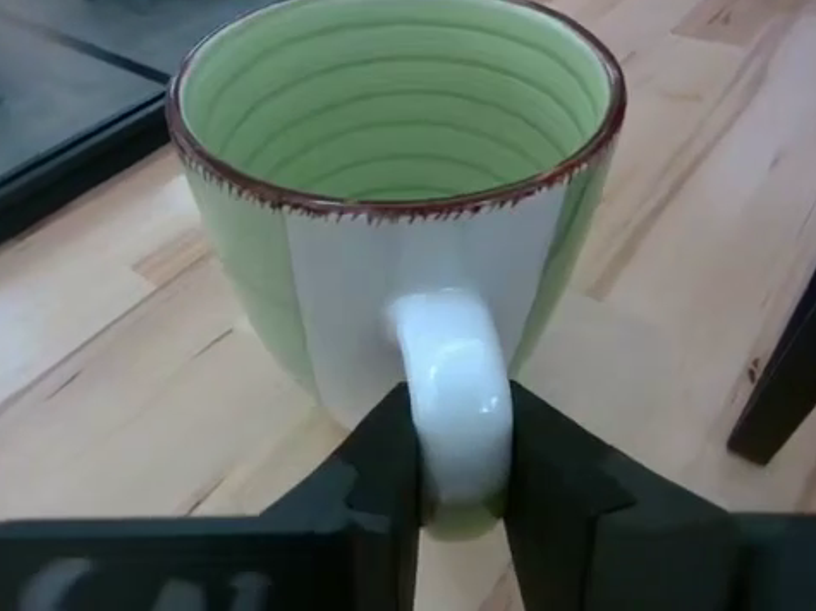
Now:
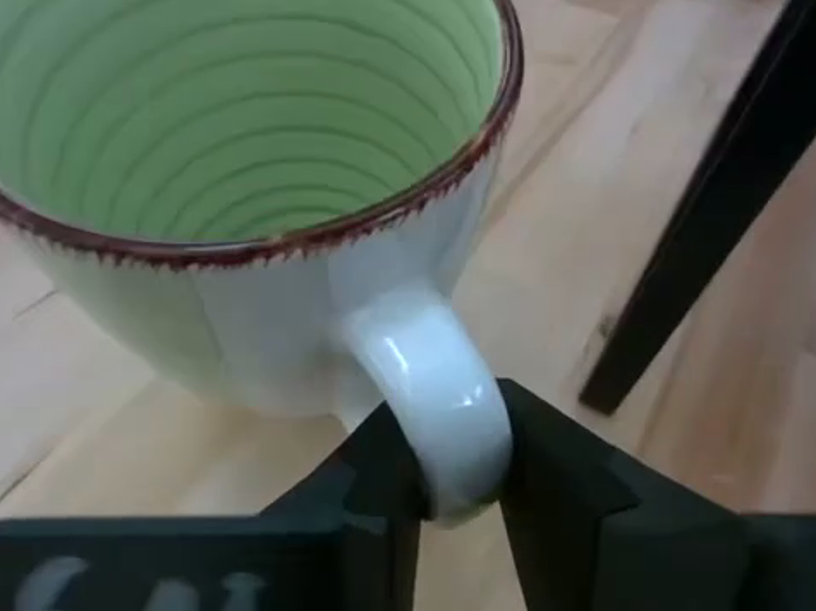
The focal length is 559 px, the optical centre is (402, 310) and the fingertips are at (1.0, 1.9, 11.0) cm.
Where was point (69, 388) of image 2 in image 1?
[236, 424]
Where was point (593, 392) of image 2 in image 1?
[743, 438]
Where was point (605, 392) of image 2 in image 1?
[758, 441]
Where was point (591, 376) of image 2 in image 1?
[741, 420]
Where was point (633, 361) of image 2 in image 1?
[791, 410]
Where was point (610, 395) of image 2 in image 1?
[764, 444]
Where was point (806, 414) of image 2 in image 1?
out of view
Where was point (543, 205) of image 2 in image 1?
[675, 248]
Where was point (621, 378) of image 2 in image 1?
[775, 428]
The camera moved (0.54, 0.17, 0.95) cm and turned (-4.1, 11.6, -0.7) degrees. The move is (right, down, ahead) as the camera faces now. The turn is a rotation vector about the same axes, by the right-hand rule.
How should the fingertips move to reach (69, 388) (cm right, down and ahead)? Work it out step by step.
In image 1: (236, 424)
Lens distortion: small, but there's too little parallax to triangulate reliably
Estimated depth: about 16.3 cm
Right of the camera = (x - centre x) * depth / focal length = (69 - 402) * 16.3 / 559 = -9.7 cm
Down from the camera = (y - centre y) * depth / focal length = (388 - 310) * 16.3 / 559 = 2.3 cm
From the fingertips = (right, down, depth) - fingertips = (-9.7, 2.3, 16.3) - (1.0, 1.9, 11.0) = (-10.7, 0.4, 5.3) cm
Between the fingers? no
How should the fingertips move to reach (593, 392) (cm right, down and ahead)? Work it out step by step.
In image 1: (743, 438)
Lens distortion: small
Without the rotation = (743, 438) rotated by (4.1, -11.6, 0.7) degrees = (599, 390)
Disparity in x = 599 - 593 = 6 px, too small to triangulate
Estimated depth: about 16.1 cm
Right of the camera = (x - centre x) * depth / focal length = (593 - 402) * 16.1 / 559 = 5.5 cm
Down from the camera = (y - centre y) * depth / focal length = (392 - 310) * 16.1 / 559 = 2.4 cm
From the fingertips = (right, down, depth) - fingertips = (5.5, 2.4, 16.1) - (1.0, 1.9, 11.0) = (4.5, 0.5, 5.1) cm
Between the fingers? no
